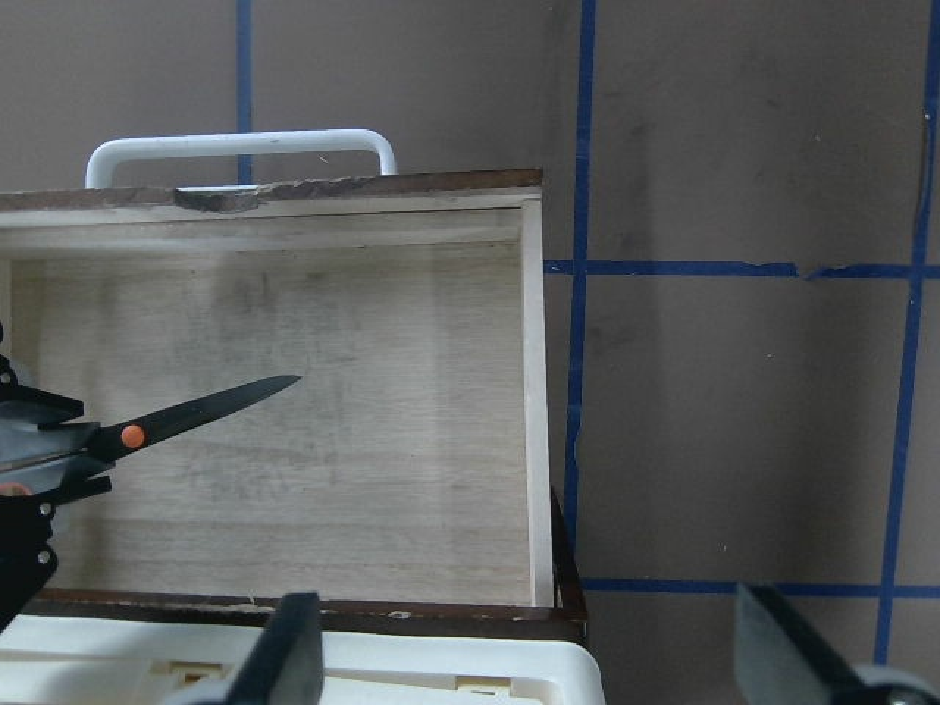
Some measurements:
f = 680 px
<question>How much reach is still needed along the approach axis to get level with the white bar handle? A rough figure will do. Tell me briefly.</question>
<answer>21 cm in the pointing direction.</answer>
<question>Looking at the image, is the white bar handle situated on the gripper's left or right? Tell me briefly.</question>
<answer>Left, no doubt.</answer>
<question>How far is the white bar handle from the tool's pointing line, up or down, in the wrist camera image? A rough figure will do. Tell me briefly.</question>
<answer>It's 14 cm up.</answer>
